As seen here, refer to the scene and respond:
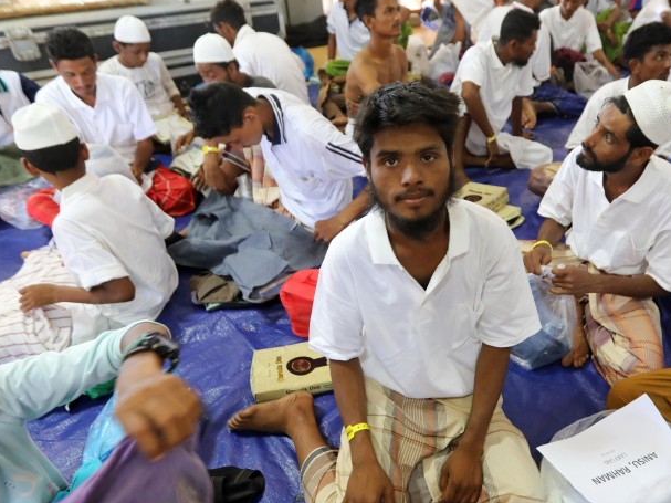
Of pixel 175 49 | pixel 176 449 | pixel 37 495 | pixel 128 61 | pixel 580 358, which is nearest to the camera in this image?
pixel 176 449

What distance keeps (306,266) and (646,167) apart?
1.61m

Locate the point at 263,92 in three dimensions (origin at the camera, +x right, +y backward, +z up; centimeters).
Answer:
(-33, -255, 78)

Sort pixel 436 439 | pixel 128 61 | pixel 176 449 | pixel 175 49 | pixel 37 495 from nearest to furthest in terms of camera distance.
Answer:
pixel 176 449 → pixel 37 495 → pixel 436 439 → pixel 128 61 → pixel 175 49

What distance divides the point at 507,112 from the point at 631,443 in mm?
2742

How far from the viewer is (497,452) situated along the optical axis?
143 cm

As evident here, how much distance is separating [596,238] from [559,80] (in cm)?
357

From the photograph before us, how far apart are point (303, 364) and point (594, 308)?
1.21 meters

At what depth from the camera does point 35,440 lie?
6.58ft

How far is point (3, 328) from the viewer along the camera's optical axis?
2.08 metres

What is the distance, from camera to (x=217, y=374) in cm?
220

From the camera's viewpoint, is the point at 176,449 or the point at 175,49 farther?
the point at 175,49

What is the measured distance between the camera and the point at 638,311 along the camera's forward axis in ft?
6.09

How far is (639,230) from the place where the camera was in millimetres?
1780

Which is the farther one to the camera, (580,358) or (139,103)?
(139,103)

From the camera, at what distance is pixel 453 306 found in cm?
135

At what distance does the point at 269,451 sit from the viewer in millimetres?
1837

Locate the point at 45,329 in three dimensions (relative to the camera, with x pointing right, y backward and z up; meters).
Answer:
(-1.07, -2.12, -0.29)

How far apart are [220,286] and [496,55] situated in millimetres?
2365

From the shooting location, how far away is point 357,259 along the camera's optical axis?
52.6 inches

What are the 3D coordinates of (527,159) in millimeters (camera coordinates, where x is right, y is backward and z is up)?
(1376, -3417, 655)

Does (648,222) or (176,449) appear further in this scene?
(648,222)

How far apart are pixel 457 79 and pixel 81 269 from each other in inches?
103
